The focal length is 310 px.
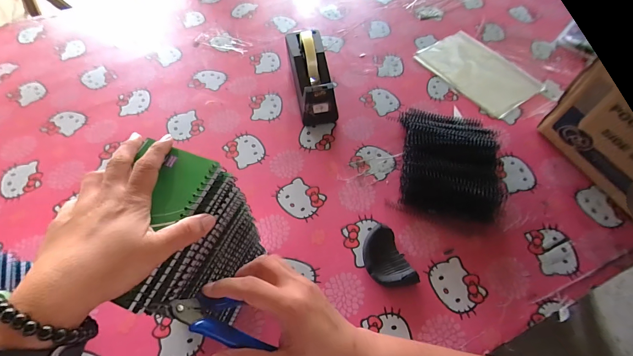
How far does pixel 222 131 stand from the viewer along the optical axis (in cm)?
65.0

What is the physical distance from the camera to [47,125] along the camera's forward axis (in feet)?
2.17

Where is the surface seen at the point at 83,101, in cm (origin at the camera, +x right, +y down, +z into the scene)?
(-53.3, -17.6, 70.4)

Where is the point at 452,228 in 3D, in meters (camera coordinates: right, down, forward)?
(0.232, 0.087, 0.523)

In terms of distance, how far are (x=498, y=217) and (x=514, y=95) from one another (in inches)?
12.92

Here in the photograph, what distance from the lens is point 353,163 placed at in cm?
60.2

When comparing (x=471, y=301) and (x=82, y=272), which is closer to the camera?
(x=82, y=272)

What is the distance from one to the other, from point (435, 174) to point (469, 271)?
166mm

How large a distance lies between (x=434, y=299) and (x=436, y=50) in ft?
2.05

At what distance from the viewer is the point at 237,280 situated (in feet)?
0.80

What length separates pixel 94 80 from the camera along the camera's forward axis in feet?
2.42

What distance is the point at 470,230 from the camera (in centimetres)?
51.9

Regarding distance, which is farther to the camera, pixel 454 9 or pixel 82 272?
pixel 454 9

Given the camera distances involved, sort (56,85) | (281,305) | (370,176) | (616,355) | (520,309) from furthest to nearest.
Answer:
(616,355), (56,85), (370,176), (520,309), (281,305)

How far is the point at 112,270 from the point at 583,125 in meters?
0.72

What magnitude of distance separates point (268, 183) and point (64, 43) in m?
0.72

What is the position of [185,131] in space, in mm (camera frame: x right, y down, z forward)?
(-278, -97, 650)

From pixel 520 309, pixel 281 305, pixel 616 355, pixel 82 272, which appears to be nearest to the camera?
pixel 82 272

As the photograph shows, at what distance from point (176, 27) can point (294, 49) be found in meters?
0.42

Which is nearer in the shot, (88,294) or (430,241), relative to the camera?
(88,294)

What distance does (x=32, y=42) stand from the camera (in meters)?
0.82

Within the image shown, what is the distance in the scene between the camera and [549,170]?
0.59 metres

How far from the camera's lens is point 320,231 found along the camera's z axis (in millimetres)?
533
